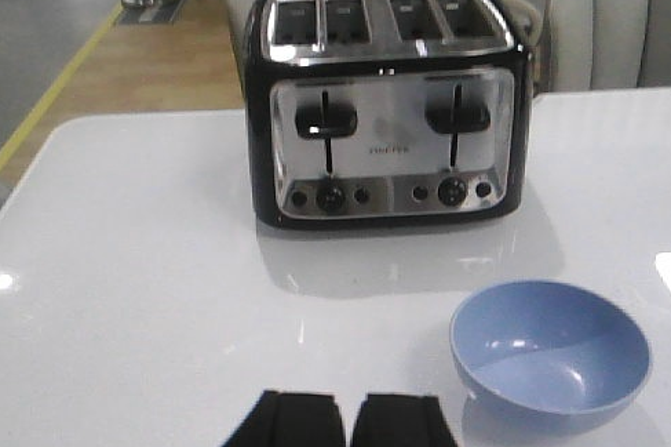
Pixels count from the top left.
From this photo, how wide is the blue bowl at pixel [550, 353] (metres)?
I'd put it at 0.131 metres.
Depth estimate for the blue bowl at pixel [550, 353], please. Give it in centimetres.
I'd estimate 52.2 centimetres.
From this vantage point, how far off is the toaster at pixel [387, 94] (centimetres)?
Depth: 58.6 centimetres.
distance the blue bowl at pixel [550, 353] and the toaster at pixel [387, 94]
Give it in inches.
That's roughly 10.1 inches.
